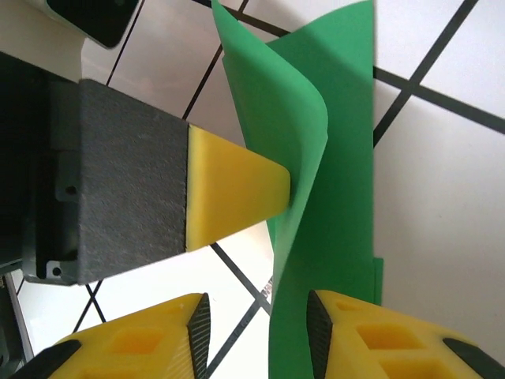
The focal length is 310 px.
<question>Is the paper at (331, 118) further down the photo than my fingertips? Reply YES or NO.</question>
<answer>NO</answer>
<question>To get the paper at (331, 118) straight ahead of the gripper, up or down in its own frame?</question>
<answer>up</answer>
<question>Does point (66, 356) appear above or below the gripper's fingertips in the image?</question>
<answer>below</answer>
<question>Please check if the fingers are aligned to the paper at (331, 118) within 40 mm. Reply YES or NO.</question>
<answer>NO</answer>
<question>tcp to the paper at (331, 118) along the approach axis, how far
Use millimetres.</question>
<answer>55 mm</answer>
